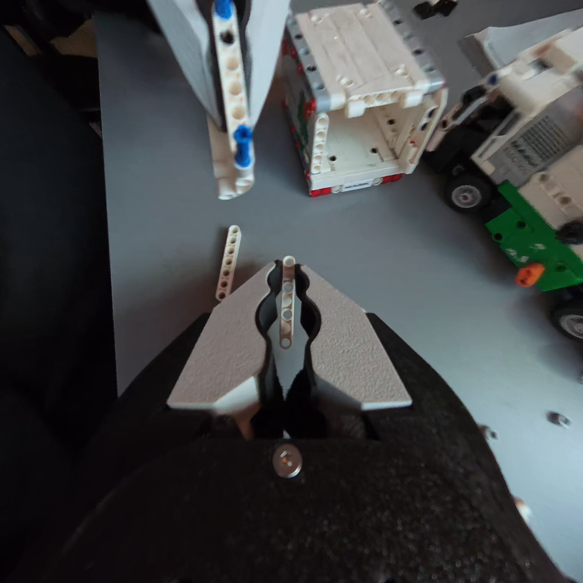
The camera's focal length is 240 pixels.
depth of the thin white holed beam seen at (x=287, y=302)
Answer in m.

0.143 m

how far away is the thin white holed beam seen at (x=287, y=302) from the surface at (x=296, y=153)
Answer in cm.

13.2 cm

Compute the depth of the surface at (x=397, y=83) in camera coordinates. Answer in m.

0.133 m

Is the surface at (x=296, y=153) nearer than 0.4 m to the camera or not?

Yes

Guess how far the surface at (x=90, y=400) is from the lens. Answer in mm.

195 mm

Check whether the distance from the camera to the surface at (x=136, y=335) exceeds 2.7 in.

Yes

